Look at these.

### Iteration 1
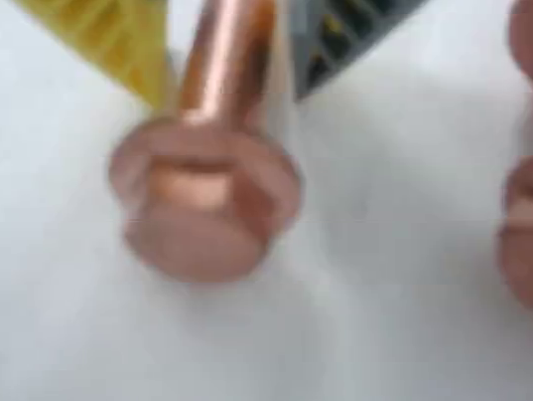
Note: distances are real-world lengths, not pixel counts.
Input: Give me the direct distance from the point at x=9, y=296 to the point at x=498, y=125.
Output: approx 150 mm
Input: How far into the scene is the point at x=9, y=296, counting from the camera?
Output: Looks like 141 mm.

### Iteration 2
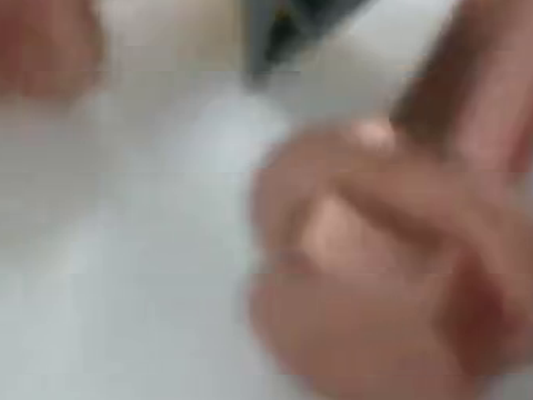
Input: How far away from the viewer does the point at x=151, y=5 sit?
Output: Estimated at 109 mm.
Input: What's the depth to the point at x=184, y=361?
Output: It's roughly 105 mm from the lens.
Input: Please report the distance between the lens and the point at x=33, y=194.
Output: The camera is 109 mm from the point at x=33, y=194.

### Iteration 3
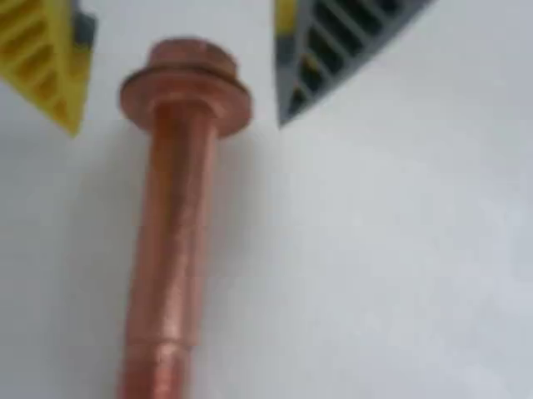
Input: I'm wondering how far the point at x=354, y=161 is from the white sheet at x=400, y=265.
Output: Estimated: 48 mm.
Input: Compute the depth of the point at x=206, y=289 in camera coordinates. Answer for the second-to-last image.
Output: 108 mm.
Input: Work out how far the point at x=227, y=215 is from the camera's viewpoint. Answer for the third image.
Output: 138 mm from the camera.

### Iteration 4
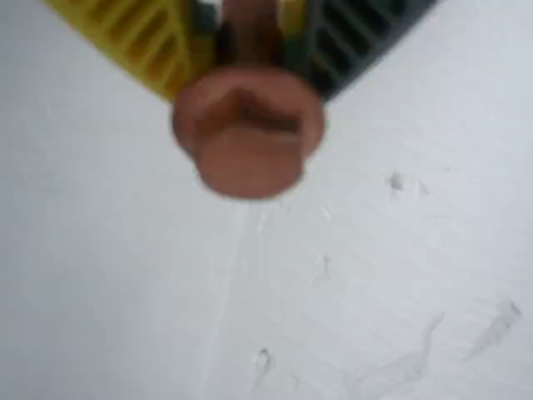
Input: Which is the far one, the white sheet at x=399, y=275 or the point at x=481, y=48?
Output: It would be the white sheet at x=399, y=275.
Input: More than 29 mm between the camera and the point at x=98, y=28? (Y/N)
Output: Y
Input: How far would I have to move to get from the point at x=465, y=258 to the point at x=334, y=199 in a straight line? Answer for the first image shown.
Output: ~47 mm
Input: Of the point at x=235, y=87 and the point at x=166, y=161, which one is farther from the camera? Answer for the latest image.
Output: Probably the point at x=166, y=161.
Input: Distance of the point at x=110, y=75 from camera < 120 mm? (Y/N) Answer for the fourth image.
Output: N
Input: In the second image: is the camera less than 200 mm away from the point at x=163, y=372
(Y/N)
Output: Y
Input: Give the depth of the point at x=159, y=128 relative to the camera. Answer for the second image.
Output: Around 112 mm.
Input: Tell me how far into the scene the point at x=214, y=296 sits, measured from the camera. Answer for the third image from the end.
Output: I'd estimate 108 mm.
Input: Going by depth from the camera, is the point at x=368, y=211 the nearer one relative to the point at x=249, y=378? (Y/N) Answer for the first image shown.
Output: Y
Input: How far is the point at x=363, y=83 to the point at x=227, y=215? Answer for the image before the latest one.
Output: Roughly 64 mm.
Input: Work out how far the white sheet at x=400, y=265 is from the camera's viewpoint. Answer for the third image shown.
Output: It's about 147 mm away.
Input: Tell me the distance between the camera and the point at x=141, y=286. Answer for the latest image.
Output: It's about 251 mm away.
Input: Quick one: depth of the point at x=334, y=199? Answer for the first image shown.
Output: 129 mm or so.
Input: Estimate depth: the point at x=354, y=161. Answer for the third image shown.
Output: Its depth is about 130 mm.
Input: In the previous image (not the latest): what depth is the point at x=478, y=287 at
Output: Depth: 152 mm.
